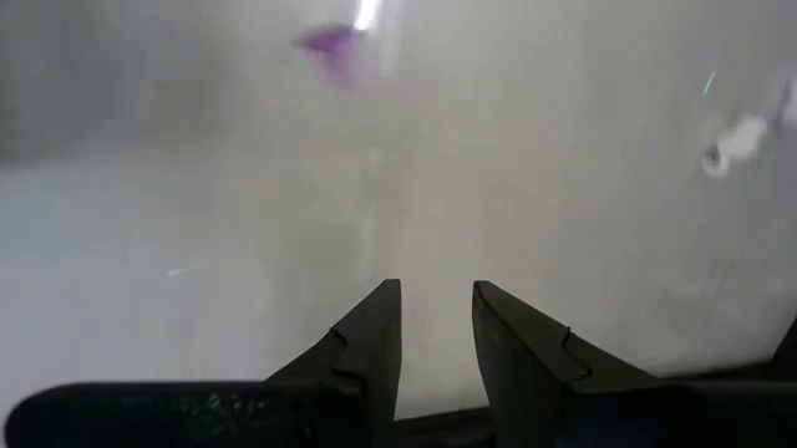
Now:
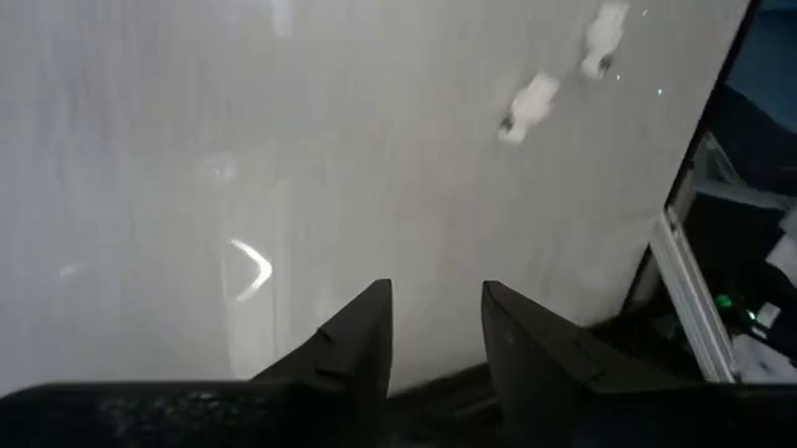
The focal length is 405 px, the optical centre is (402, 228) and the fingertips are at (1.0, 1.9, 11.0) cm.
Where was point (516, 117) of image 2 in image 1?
[720, 151]
